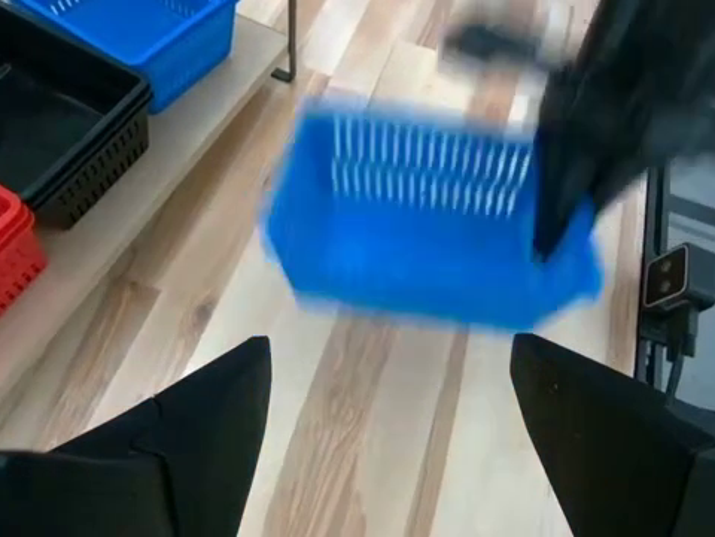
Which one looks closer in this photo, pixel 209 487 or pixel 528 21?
pixel 209 487

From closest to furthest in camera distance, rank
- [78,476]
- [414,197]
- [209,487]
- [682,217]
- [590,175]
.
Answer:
[78,476] → [209,487] → [590,175] → [414,197] → [682,217]

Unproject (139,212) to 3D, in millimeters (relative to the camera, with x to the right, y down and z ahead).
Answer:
(-156, -40, 341)

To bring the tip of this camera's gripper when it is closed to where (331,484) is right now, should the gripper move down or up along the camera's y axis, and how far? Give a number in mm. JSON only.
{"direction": "down", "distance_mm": 125}

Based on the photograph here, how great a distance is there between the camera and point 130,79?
314mm

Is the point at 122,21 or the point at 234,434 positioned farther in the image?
the point at 122,21

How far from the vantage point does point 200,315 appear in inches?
14.17

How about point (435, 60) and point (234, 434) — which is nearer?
point (234, 434)

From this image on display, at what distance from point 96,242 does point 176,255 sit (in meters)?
0.065

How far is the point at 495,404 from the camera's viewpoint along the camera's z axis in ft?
1.183

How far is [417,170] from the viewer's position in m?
0.295

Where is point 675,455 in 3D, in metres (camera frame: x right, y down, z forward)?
(0.040, 0.023, 0.061)

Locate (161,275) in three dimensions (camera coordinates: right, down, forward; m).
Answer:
(-0.152, 0.005, 0.370)

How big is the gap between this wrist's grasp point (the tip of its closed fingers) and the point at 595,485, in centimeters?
4.7

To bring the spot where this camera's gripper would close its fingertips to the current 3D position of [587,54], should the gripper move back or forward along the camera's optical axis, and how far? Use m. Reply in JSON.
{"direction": "forward", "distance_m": 0.120}

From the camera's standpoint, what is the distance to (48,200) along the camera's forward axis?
27.5 centimetres

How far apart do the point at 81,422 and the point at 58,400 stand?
0.075 ft

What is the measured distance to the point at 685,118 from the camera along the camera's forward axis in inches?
8.87

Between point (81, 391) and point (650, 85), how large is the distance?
1.245ft

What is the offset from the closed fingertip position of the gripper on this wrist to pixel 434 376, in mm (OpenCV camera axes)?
(50, 61, 254)

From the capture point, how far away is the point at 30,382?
32.5 cm

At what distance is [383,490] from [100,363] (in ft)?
0.711

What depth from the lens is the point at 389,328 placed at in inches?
14.73

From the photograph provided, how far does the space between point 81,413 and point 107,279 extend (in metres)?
0.100

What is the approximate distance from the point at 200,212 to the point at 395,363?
0.659 feet

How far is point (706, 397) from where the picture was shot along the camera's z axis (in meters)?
1.128

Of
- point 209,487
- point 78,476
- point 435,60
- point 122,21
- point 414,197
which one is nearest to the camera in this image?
point 78,476
